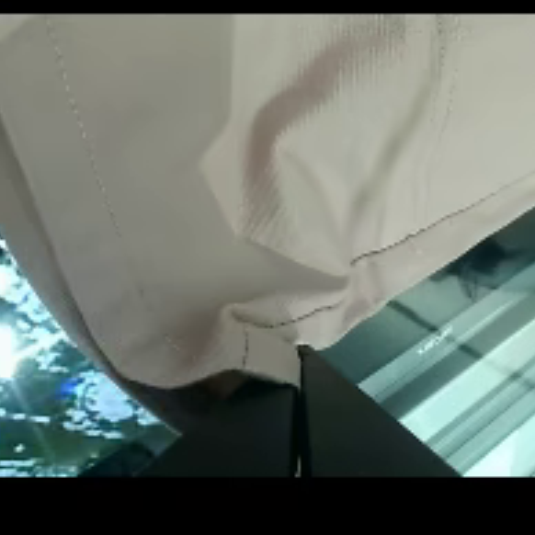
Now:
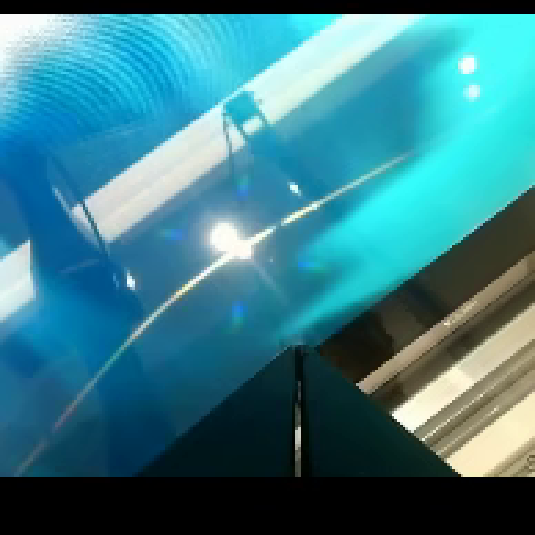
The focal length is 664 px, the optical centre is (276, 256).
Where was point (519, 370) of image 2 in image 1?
[477, 425]
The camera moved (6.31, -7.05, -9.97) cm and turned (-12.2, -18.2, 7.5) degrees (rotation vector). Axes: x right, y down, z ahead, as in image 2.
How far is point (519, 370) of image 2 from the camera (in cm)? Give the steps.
In image 1: (477, 425)
Lens distortion: small
With the camera's turn undone = (477, 425) rotated by (12.2, 18.2, -7.5) degrees = (746, 249)
Shift in x = 746 - 519 = 227 px
Pixels from centre = 746 - 276 = 470 px
Depth = (focal length * move right - pixels from centre * move ahead) / shift = (664 * 6.31 - 470 * (-9.97)) / 227 = (4189.84 - (-4685.9)) / 227 = 8875.74 / 227 = 39.1 cm
